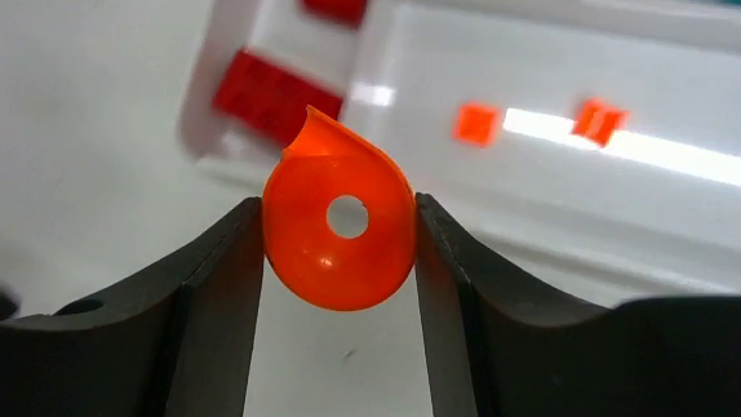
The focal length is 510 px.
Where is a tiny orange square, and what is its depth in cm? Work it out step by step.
Location: (475, 128)
Opposite edges: (457, 119), (497, 129)
Size in the image = √((497 - 457)² + (129 - 119)²) = 41 px
Actual size ≈ 1.8 cm
Depth = focal length · actual size / size in the image = 510 · 1.8 / 41 = 22.4 cm
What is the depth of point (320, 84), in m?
0.234
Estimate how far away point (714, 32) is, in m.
0.202
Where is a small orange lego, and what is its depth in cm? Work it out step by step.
Location: (598, 122)
Opposite edges: (578, 113), (615, 129)
Size in the image = √((615 - 578)² + (129 - 113)²) = 40 px
Actual size ≈ 1.7 cm
Depth = focal length · actual size / size in the image = 510 · 1.7 / 40 = 21.7 cm
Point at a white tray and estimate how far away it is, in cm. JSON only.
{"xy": [664, 216], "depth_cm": 20.9}
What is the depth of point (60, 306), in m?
0.283
